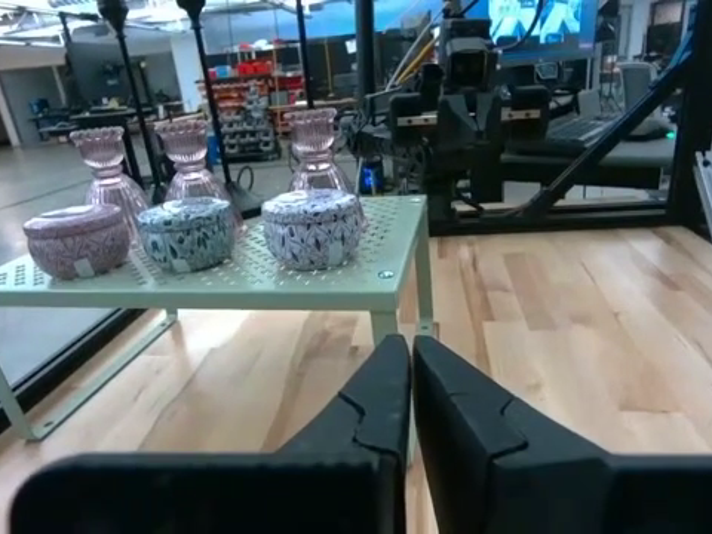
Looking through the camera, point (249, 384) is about 0.443 meters away.
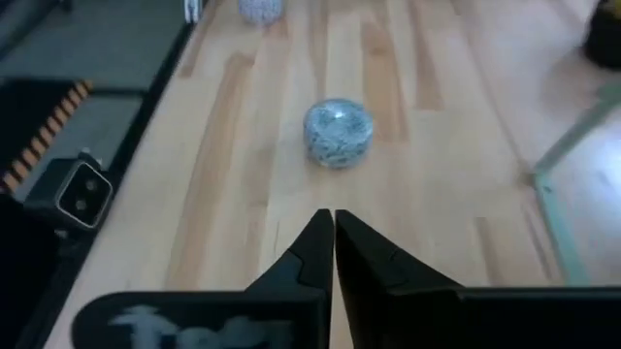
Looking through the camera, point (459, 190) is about 0.282 meters away.
